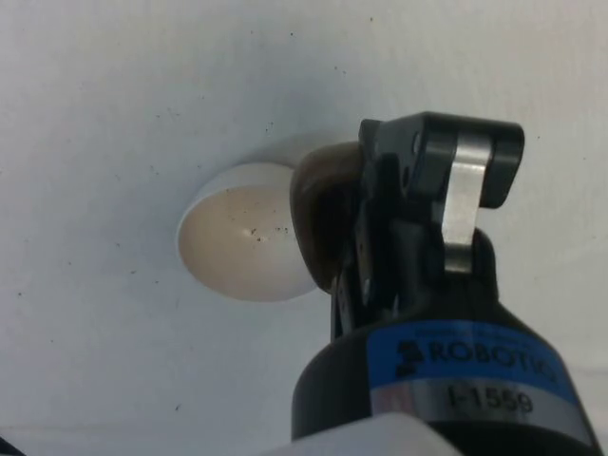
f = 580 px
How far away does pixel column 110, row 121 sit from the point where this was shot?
398 mm
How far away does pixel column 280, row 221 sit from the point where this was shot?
457 mm
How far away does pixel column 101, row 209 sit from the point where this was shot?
451 mm
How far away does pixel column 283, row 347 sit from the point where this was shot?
574 mm
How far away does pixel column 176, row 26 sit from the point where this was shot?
354 mm
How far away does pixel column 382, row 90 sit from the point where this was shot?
385 mm
